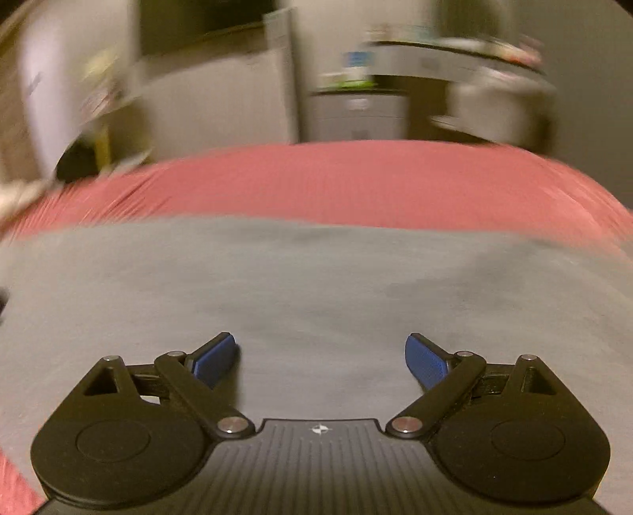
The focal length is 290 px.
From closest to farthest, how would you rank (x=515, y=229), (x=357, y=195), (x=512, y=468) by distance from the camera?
(x=512, y=468), (x=515, y=229), (x=357, y=195)

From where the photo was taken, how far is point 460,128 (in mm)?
1217

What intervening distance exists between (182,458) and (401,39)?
1.68 metres

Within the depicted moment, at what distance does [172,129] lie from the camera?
5.783 ft

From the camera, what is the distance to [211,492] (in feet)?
0.12

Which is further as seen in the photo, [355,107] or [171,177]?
[355,107]

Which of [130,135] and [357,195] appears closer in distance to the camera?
[357,195]

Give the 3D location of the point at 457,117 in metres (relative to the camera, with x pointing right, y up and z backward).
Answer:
(0.657, 0.743, -1.180)

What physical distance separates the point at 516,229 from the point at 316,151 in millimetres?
321

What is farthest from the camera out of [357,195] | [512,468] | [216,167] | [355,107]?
[355,107]

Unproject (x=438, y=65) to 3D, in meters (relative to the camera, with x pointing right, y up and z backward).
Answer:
(0.578, 1.018, -1.116)

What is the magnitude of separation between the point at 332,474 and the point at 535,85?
152.1cm

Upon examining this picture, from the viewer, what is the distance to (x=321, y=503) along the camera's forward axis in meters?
0.04

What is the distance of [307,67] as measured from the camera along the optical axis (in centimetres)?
146.1

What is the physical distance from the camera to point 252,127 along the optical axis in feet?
5.86

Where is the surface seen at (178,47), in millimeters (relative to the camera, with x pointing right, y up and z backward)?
(-971, 1514, -1397)

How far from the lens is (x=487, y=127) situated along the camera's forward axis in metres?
1.10

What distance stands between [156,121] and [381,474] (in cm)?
235.5

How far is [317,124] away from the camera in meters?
1.36

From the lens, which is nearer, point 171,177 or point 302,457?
point 302,457

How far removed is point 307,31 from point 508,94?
46.28 inches

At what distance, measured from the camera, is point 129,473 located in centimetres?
3.5

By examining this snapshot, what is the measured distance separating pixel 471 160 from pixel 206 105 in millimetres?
1914
